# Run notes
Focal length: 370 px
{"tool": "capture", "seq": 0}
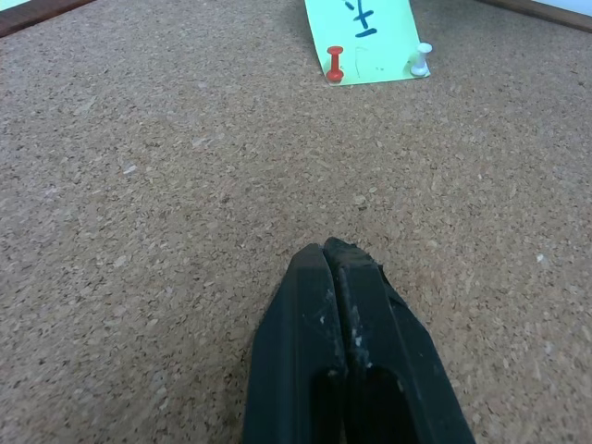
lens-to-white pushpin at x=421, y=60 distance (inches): 6.5
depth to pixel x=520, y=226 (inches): 4.7
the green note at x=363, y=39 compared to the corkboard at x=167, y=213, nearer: corkboard
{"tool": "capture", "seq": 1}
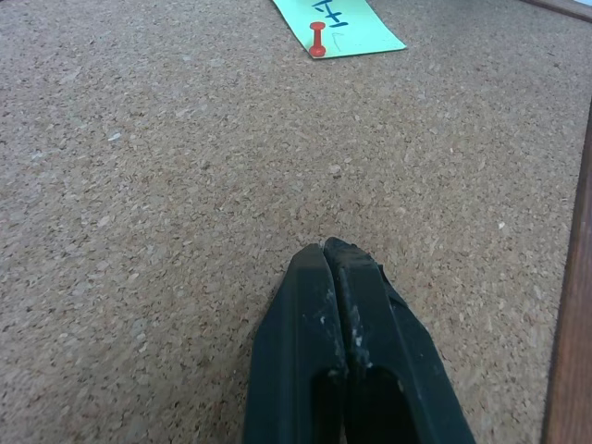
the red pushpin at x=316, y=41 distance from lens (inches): 6.3
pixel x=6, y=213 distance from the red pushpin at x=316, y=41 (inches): 5.3
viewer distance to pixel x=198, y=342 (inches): 3.5
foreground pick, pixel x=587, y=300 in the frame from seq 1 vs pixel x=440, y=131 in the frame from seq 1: pixel x=587, y=300 in the frame from seq 1
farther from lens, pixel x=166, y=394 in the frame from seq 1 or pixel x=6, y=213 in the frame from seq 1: pixel x=6, y=213 in the frame from seq 1
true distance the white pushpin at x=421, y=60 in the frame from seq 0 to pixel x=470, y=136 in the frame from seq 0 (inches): 1.8
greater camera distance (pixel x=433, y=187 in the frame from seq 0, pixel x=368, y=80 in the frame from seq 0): pixel x=368, y=80 in the frame from seq 0
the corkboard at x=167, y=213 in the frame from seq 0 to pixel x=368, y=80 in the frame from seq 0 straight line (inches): 4.2
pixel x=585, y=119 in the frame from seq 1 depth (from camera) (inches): 6.2
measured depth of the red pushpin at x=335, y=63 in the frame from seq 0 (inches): 6.2
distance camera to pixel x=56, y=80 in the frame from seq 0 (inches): 5.9
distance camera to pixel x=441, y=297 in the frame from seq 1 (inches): 4.0
